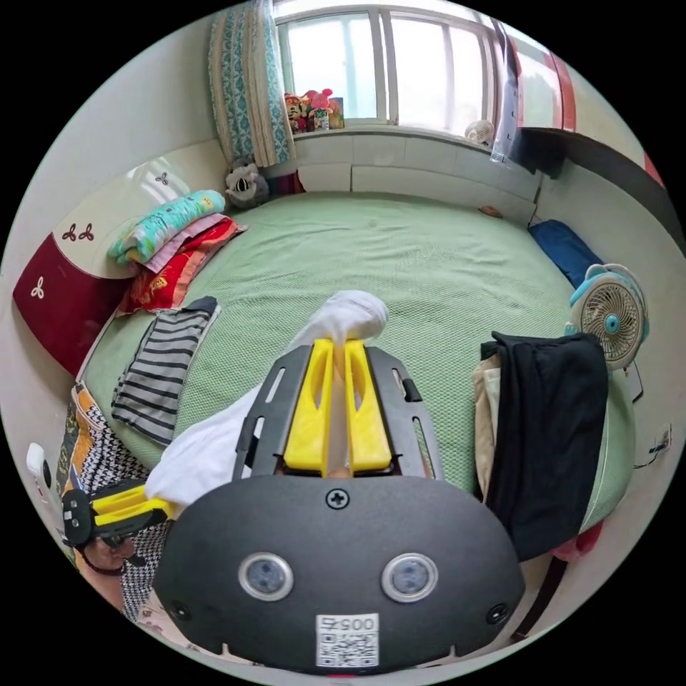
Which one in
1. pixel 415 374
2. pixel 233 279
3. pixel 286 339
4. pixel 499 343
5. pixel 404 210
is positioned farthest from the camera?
pixel 404 210

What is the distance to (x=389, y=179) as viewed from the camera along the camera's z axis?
96.8 cm

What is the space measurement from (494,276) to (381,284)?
1.250 ft

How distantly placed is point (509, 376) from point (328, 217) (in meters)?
0.904

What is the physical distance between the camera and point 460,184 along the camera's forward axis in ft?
2.853

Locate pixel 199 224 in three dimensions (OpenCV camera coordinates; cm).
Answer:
(-61.1, -51.2, 61.7)

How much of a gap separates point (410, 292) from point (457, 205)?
1.041 meters

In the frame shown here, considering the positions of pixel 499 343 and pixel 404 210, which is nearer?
pixel 499 343

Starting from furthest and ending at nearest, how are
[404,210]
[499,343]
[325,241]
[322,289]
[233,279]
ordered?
[404,210] > [325,241] > [233,279] > [322,289] > [499,343]

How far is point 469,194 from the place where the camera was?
2.935ft

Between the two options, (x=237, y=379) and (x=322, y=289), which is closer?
(x=237, y=379)

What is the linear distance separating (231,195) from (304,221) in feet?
2.131

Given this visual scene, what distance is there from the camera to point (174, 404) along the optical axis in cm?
31.7

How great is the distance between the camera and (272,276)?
0.538m

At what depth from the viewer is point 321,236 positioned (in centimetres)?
68.1

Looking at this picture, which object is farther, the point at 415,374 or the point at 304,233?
the point at 304,233

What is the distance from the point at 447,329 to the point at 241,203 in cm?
134.8

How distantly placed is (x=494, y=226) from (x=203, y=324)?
52.66 inches

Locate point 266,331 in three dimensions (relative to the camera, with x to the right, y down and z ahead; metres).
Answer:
(-0.172, -0.033, 0.422)

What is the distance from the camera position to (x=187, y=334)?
0.381m

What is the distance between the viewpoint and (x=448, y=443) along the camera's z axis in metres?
0.269

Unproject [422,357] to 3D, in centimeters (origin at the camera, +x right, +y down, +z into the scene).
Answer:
(14.7, 2.2, 36.1)

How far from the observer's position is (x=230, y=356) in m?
0.387
